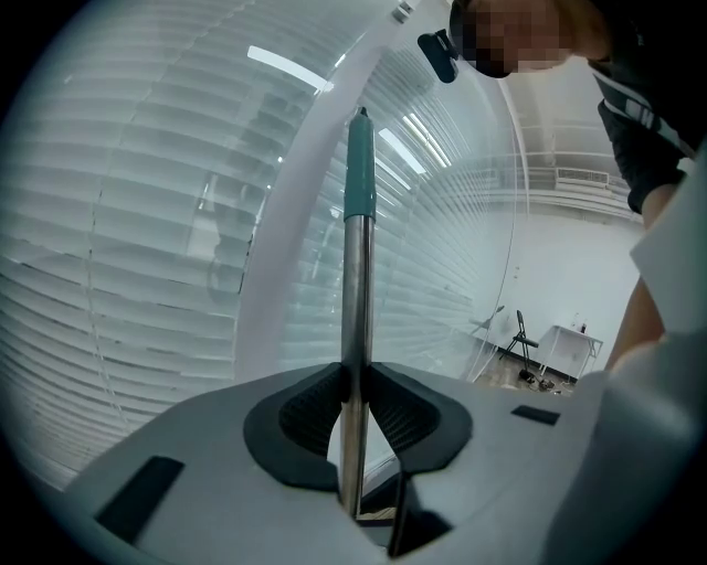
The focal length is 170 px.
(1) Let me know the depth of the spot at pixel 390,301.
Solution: That's 25.2 cm.
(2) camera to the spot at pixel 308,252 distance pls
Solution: Around 15.3 cm.
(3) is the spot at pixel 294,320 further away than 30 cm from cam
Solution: Nope.
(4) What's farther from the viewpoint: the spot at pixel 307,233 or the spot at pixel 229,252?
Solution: The spot at pixel 307,233 is further away.
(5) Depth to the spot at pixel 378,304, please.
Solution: It's 23.5 cm away.
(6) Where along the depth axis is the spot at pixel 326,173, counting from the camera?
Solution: Estimated at 13.9 cm.
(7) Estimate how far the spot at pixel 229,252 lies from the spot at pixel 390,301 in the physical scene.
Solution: Somewhere around 21.5 cm.
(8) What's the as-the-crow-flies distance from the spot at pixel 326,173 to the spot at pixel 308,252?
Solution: It comes to 7.6 cm.
